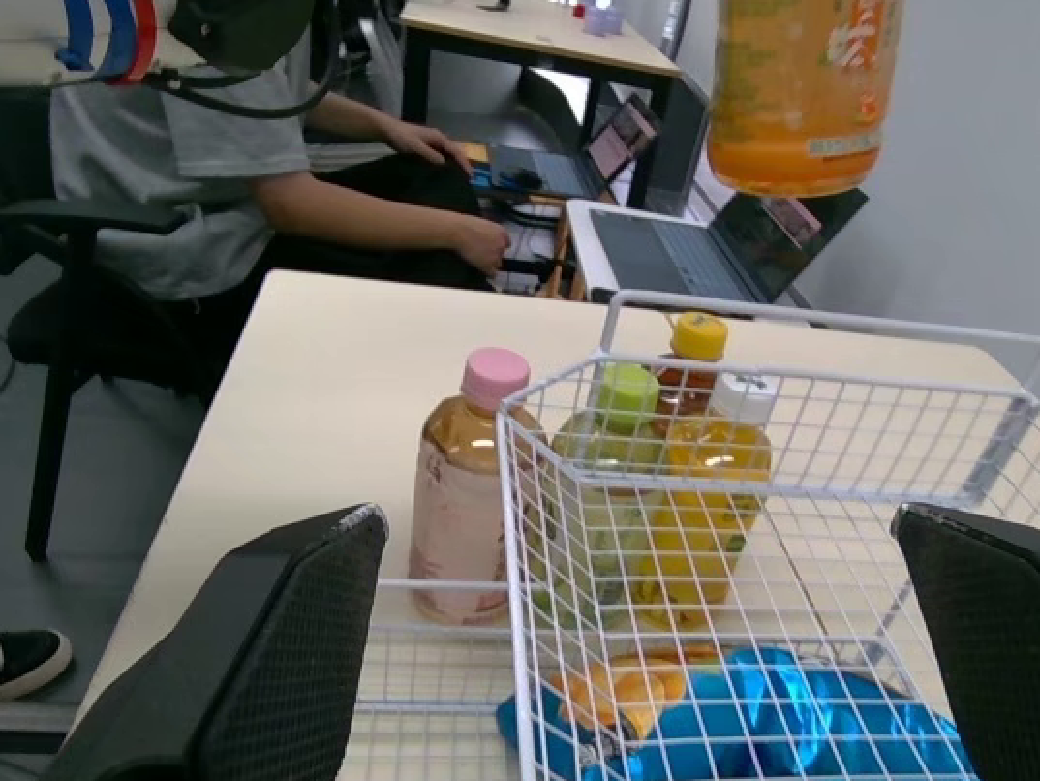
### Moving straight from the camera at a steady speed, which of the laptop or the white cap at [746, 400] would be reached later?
The laptop

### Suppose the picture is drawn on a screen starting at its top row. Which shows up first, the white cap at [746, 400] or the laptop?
The laptop

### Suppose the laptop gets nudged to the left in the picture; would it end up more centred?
Yes

